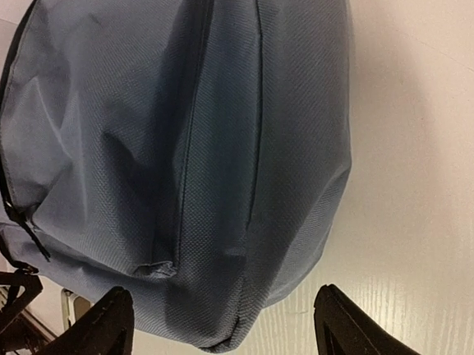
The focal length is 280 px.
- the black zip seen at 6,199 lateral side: Left
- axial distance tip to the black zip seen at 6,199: 6 centimeters
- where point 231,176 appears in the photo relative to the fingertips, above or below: Above
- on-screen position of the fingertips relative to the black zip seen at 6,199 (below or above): Below
